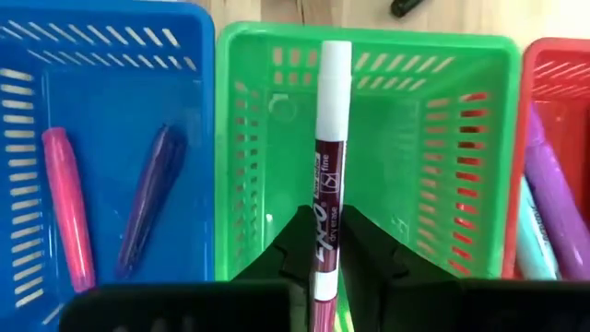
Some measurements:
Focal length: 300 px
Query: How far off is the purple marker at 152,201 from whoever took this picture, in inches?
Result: Roughly 6.1 in
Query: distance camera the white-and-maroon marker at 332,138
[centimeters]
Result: Roughly 8.8 cm
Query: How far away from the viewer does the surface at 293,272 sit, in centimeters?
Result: Roughly 6.2 cm
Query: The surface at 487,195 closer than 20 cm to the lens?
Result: Yep
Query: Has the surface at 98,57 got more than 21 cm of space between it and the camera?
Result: Nope
